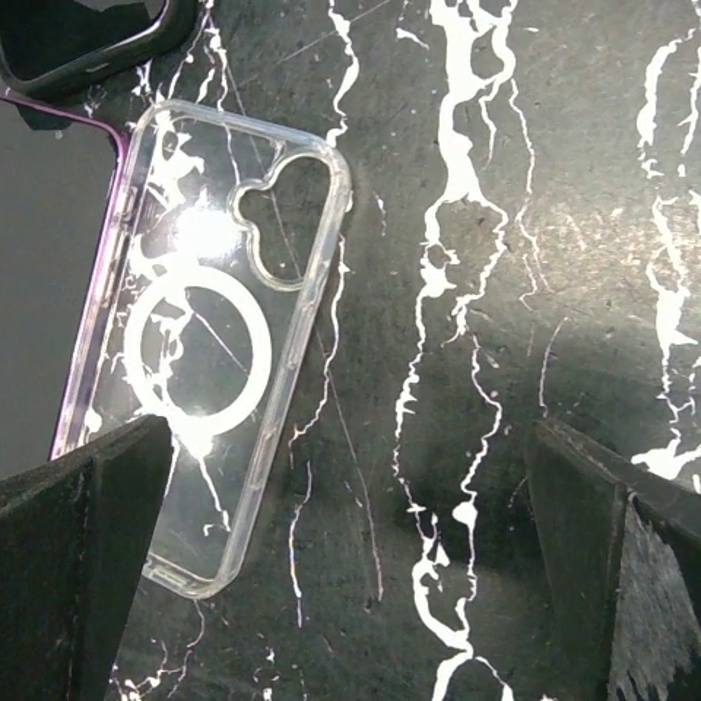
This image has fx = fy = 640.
By how much should the gripper move forward to bring its tips level with the black case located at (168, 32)?
Options: 0.041 m | 0.127 m | 0.073 m | 0.223 m
Answer: 0.127 m
Should you shift left or right to be lined up with the black case?
Options: right | left
Answer: left
Relative to the gripper, is the phone located at (69, 43) on the left?
Options: No | Yes
Answer: Yes
